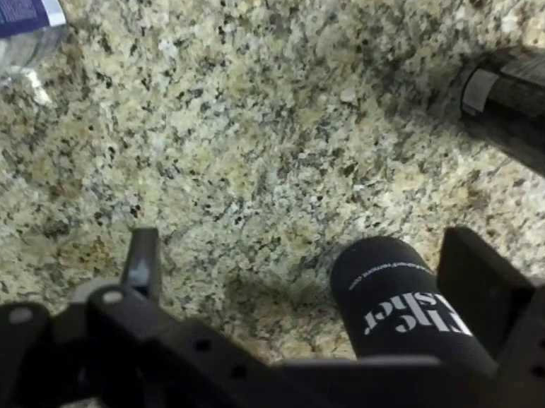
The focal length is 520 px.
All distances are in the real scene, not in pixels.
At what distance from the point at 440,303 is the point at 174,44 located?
22.7 centimetres

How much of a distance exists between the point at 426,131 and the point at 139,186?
202 millimetres

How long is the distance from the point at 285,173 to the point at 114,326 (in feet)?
0.90

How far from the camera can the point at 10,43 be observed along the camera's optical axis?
0.23 metres

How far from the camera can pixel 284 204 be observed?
1.246 feet

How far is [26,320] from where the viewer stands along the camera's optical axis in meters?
0.10

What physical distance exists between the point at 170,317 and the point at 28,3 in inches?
8.70

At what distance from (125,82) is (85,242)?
0.13 metres

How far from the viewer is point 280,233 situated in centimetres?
38.9

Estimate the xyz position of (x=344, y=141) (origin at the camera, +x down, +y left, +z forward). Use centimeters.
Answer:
(-4.3, -4.9, 36.5)

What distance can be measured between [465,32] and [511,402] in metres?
0.31

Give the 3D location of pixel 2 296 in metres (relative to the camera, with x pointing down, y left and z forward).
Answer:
(0.074, 0.212, 0.387)

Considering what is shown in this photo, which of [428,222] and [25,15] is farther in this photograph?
[428,222]

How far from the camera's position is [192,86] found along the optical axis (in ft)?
1.11

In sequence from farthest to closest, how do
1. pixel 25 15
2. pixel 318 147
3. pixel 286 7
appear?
pixel 318 147, pixel 286 7, pixel 25 15

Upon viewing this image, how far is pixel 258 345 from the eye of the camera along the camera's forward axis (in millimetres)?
428

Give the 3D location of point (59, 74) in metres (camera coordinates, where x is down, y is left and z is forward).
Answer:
(-0.086, 0.140, 0.326)

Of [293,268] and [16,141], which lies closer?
[16,141]

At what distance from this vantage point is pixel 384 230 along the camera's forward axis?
0.40 meters

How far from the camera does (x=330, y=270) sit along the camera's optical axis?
406 mm

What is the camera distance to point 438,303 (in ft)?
1.04

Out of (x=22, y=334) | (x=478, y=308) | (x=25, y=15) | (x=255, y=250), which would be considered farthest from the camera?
(x=255, y=250)

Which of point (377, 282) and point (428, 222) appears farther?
point (428, 222)
